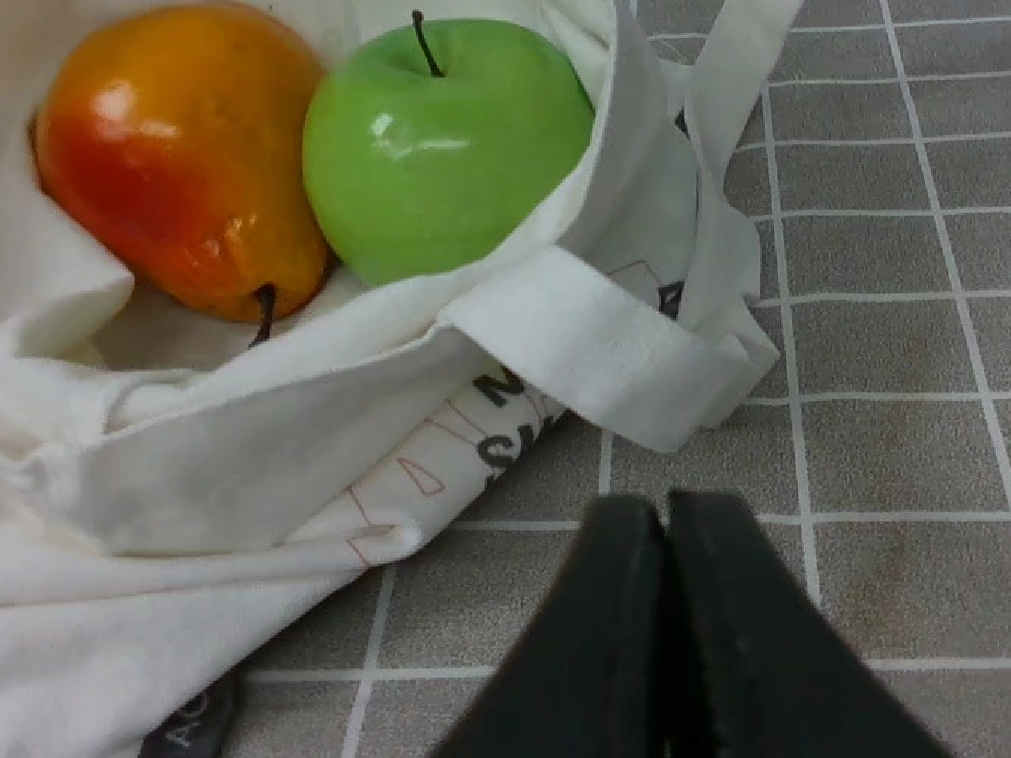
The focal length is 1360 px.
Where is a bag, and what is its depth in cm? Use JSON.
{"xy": [80, 457], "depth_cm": 24.8}
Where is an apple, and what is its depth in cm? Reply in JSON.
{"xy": [443, 141], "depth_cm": 32.5}
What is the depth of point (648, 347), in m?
0.263
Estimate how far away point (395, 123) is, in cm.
32.7
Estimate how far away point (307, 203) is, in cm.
36.2
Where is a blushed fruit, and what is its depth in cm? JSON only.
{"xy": [179, 152], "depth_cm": 34.4}
